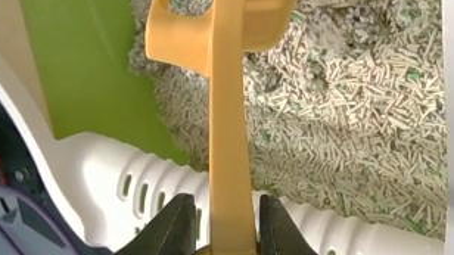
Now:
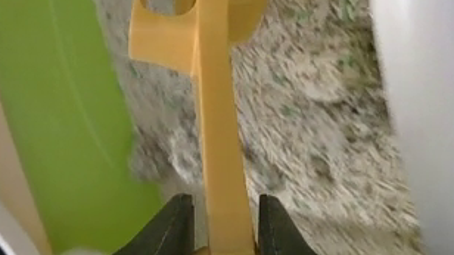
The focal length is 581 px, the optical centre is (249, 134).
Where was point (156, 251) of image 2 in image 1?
on the gripper
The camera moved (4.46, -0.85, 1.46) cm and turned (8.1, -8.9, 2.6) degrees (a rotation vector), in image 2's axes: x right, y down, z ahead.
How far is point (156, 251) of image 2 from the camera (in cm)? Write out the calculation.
Same point in image 1: it moves with the camera, so can't triangulate
Depth by eye: about 10.3 cm
